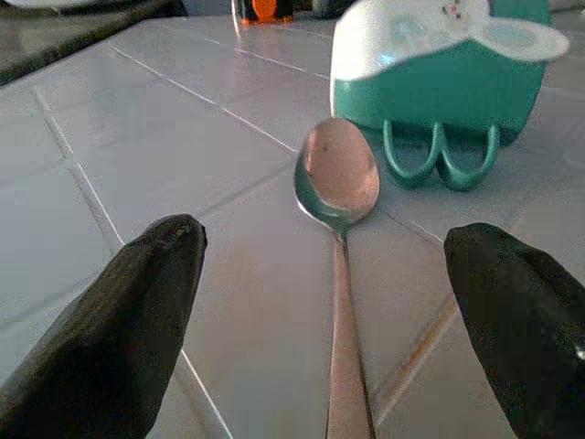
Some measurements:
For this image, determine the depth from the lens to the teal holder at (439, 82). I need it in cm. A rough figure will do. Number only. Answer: 18
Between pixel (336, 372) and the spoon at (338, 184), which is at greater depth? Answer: spoon at (338, 184)
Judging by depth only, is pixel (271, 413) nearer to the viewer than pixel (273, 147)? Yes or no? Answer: Yes
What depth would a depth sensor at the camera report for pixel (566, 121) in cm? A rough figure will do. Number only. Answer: 23
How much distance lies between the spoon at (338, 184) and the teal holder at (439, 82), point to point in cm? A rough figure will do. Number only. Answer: 7
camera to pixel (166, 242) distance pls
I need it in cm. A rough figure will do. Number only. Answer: 8
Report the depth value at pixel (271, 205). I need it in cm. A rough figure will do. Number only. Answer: 18
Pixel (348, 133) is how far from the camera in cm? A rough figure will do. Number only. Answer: 19
